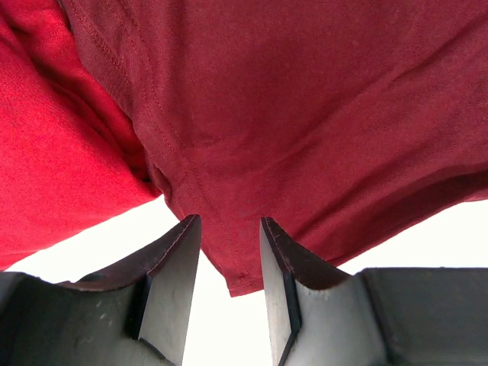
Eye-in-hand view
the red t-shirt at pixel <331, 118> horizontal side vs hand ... right
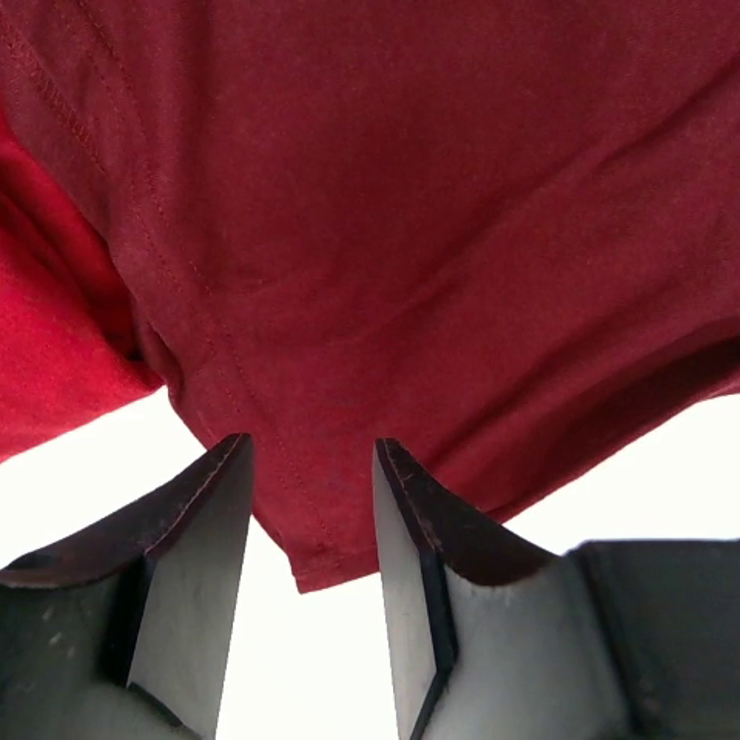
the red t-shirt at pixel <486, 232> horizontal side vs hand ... right
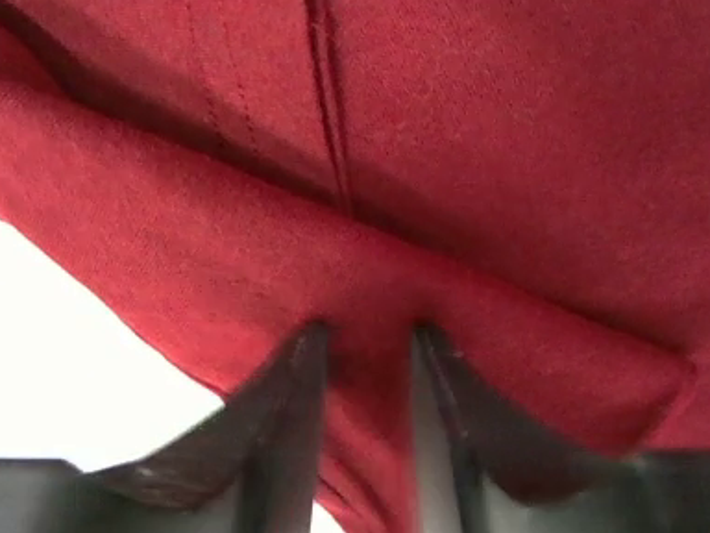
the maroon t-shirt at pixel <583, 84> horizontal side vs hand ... right
